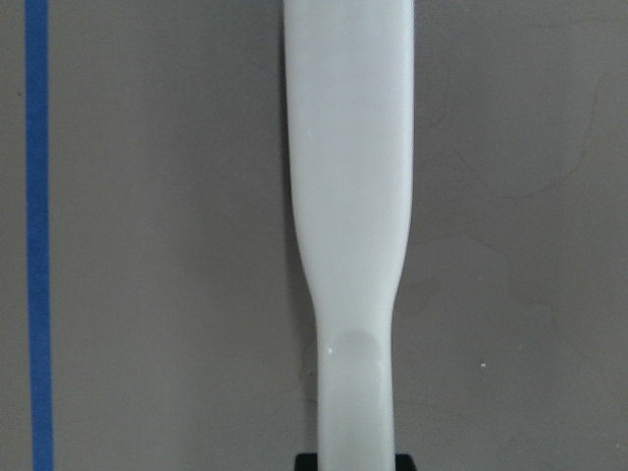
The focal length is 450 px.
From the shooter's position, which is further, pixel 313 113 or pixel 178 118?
pixel 178 118

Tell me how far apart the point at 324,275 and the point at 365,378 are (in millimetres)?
38

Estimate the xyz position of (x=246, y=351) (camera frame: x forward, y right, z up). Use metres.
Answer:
(0.202, -0.030, -0.052)

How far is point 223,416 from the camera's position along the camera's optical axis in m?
0.205

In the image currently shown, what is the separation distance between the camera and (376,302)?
0.523 feet

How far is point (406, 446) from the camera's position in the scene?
204 millimetres

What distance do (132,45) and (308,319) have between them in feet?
0.453

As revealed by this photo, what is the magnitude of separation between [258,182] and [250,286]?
4.5 cm

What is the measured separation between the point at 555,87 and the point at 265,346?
0.165 m

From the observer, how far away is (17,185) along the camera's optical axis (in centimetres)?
19.8

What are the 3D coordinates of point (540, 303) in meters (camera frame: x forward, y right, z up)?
(0.196, 0.097, -0.030)

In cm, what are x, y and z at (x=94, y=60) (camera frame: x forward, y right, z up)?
(19.1, -9.3, 7.3)

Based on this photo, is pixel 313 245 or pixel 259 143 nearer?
pixel 313 245

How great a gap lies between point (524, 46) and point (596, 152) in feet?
0.174

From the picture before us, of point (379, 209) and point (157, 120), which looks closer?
point (379, 209)

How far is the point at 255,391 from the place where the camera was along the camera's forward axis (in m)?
0.203

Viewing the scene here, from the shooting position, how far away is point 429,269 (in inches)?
7.70

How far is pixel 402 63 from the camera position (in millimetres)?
157

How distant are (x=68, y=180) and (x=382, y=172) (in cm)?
13.7

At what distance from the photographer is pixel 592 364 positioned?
198 mm

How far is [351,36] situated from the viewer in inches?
5.98
